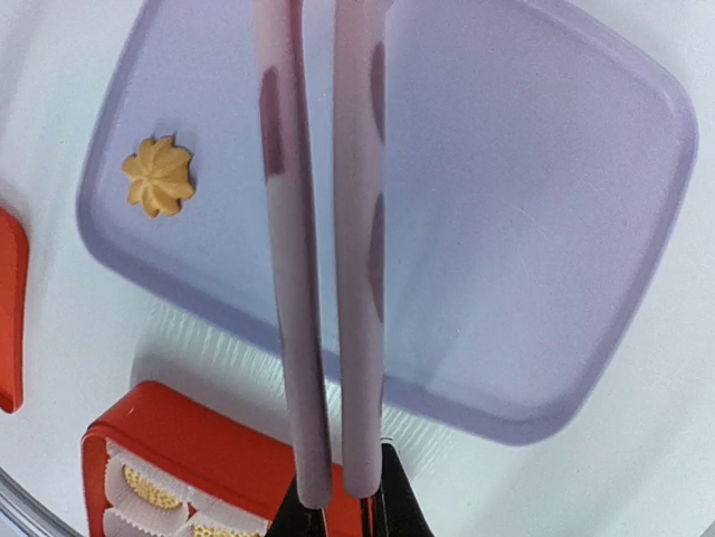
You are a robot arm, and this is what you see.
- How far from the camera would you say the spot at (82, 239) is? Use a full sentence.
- From the viewpoint of this photo, the spot at (82, 239) is 7.2 inches away.
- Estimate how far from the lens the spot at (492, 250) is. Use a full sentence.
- As far as I can tell, the spot at (492, 250) is 6.9 inches from the camera.
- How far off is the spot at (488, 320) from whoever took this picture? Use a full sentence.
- From where the picture was taken, the spot at (488, 320) is about 7.2 inches away.
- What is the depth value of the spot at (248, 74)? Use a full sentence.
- As far as I can tell, the spot at (248, 74) is 6.7 inches from the camera.
